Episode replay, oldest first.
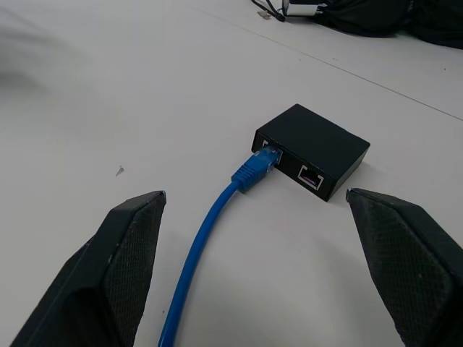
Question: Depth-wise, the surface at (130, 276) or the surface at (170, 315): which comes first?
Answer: Looking at the surface at (130, 276) and the surface at (170, 315), the camera sits closer to the surface at (130, 276).

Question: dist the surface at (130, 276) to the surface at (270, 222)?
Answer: The direct distance between the surface at (130, 276) and the surface at (270, 222) works out to 9.1 centimetres.

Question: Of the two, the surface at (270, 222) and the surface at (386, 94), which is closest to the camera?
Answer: Weighing the surface at (270, 222) against the surface at (386, 94) for camera distance, the nearer is the surface at (270, 222).

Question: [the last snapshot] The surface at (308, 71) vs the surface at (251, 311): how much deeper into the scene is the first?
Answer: Subtracting the depth of the surface at (251, 311) from that of the surface at (308, 71) gives 16.8 centimetres.

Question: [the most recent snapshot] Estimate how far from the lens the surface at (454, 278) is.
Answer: The range from the camera to the surface at (454, 278) is 5.7 centimetres.

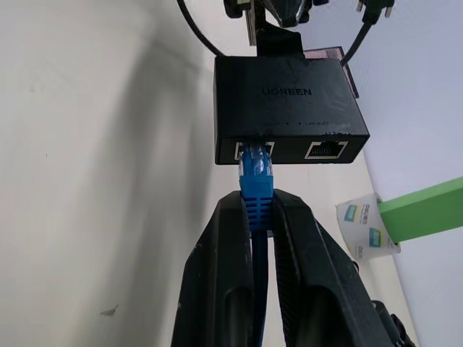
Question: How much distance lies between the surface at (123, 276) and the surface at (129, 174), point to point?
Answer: The estimated distance from the surface at (129, 174) to the surface at (123, 276) is 5.2 centimetres.

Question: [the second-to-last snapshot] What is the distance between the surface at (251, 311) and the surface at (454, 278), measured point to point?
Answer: The surface at (251, 311) and the surface at (454, 278) are 7.6 centimetres apart.

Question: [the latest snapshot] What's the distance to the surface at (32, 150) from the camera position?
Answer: The distance between the camera and the surface at (32, 150) comes out to 11.6 centimetres.

